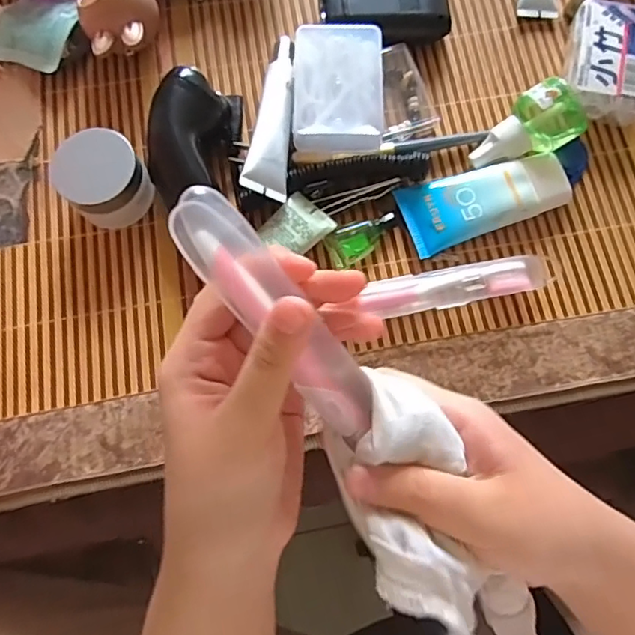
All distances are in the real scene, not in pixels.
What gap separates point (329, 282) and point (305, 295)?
12mm

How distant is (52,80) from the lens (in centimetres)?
39.4

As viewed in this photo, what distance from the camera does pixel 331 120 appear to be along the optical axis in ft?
1.156

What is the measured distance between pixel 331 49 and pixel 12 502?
1.154ft

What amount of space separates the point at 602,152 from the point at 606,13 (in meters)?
0.099

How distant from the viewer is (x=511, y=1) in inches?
15.99

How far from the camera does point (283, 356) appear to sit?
0.206 metres

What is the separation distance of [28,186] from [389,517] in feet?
1.066

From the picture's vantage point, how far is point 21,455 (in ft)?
1.133

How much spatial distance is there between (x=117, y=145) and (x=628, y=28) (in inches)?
14.23

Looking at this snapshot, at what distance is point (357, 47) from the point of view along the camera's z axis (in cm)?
36.1

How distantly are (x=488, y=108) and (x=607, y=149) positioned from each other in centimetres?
9.0

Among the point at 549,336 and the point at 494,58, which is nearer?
the point at 549,336

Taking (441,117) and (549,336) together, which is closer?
(549,336)

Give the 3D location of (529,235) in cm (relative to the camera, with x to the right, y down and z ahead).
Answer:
(14.9, -5.9, 38.2)

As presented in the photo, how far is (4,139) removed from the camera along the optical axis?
38.9 centimetres

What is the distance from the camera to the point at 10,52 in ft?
1.278

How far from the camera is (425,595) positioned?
22.0cm

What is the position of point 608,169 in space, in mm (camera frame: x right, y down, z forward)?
(210, -108, 386)

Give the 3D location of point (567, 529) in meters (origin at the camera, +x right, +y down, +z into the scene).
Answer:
(0.103, 0.086, 0.236)
